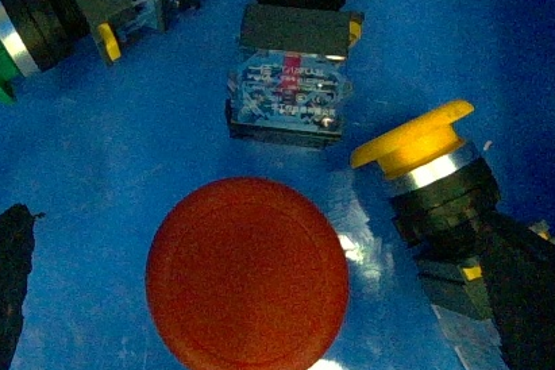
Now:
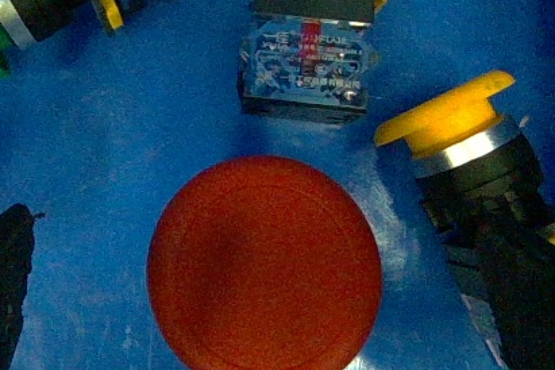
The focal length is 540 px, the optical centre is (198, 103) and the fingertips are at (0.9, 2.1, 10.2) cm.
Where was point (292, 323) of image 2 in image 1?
[273, 322]
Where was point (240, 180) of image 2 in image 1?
[227, 198]
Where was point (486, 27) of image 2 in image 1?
[451, 60]
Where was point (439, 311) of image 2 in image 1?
[411, 320]
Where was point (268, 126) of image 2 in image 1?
[253, 150]
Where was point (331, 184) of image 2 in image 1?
[310, 202]
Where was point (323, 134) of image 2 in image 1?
[304, 157]
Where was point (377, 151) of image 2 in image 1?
[353, 173]
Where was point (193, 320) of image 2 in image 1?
[186, 321]
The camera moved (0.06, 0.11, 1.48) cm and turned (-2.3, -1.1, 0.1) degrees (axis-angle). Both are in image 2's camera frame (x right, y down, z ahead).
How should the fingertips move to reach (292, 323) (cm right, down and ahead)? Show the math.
In image 1: (273, 322)
Lens distortion: small
With the camera's turn undone = (273, 322) rotated by (2.3, 1.1, -0.1) degrees = (283, 298)
Parallax in y = 298 - 323 = -25 px
Pixels from centre = 298 - 103 = 195 px
Depth = (focal length × move down - pixels from centre × move ahead) / parallax = (540 × 0.11 - 195 × 1.48) / (-25) = (59.4 - 288.6) / (-25) = -229.2 / (-25) = 9.2 cm
Right of the camera = (x - centre x) × depth / focal length = (292 - 198) × 9.2 / 540 = 1.6 cm
Down from the camera = (y - centre y) × depth / focal length = (323 - 103) × 9.2 / 540 = 3.7 cm
Offset = (right, down, depth) - fingertips = (1.6, 3.7, 9.2) - (0.9, 2.1, 10.2) = (0.7, 1.6, -1.0) cm
If I closed now, would that point be between the fingertips? yes
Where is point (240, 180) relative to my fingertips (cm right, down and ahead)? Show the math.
In image 1: (227, 198)
Lens distortion: small
With the camera's turn undone = (227, 198) rotated by (2.3, 1.1, -0.1) degrees = (237, 176)
Parallax in y = 176 - 180 = -4 px, too small to triangulate
Estimated depth ≈ 9.1 cm
Right of the camera = (x - centre x) × depth / focal length = (240 - 198) × 9.1 / 540 = 0.7 cm
Down from the camera = (y - centre y) × depth / focal length = (180 - 103) × 9.1 / 540 = 1.3 cm
Offset = (right, down, depth) - fingertips = (0.7, 1.3, 9.1) - (0.9, 2.1, 10.2) = (-0.2, -0.8, -1.1) cm
If I closed now, would that point be between the fingertips? maybe
